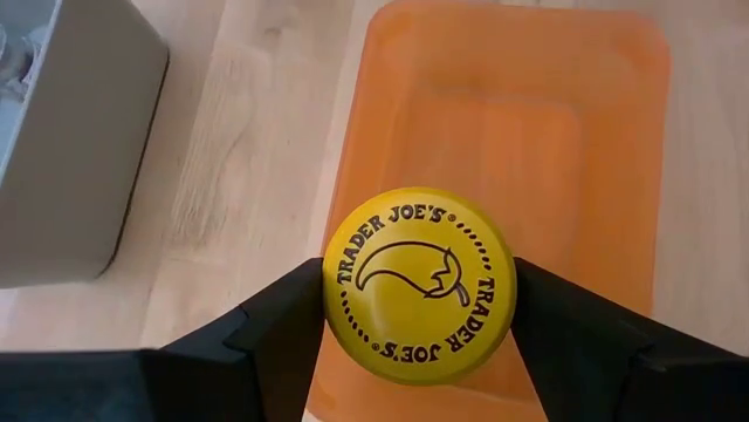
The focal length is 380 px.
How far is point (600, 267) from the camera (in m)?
0.20
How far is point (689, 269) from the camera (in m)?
0.20
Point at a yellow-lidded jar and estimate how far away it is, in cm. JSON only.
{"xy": [418, 285], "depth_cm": 8.9}
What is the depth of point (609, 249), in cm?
20.3
